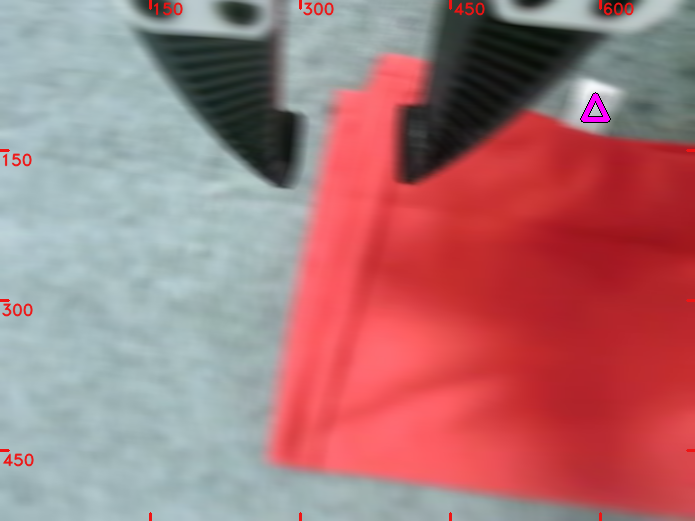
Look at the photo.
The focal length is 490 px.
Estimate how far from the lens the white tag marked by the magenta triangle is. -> 182 mm.
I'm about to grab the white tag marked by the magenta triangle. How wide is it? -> 15 mm.
